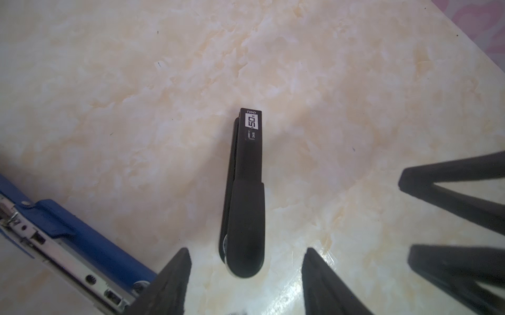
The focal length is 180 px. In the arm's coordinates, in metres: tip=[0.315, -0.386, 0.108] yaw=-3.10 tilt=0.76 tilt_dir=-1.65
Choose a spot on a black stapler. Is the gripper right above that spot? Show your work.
Black stapler: pixel (242, 224)
Going straight down, the gripper lands at: (239, 249)
Offset right in the picture ~ 0.002 m
Offset up in the picture ~ 0.014 m
Picture right, in the arm's axes = (cos(yaw), sin(yaw)) = (cos(-3.10), sin(-3.10)) = (-0.999, -0.042)
Picture up, in the arm's axes = (-sin(yaw), cos(yaw)) = (0.042, -0.999)
Move = offset right * picture right + offset up * picture up = 0.002 * (-0.999, -0.042) + 0.014 * (0.042, -0.999) = (-0.001, -0.014) m
Goal = tip + move = (0.315, -0.386) + (-0.001, -0.014) = (0.314, -0.400) m
Length of the move = sqrt((-0.001)**2 + (-0.014)**2) = 0.014 m
Lined up (within 0.02 m)? 0.014 < 0.02, so yes
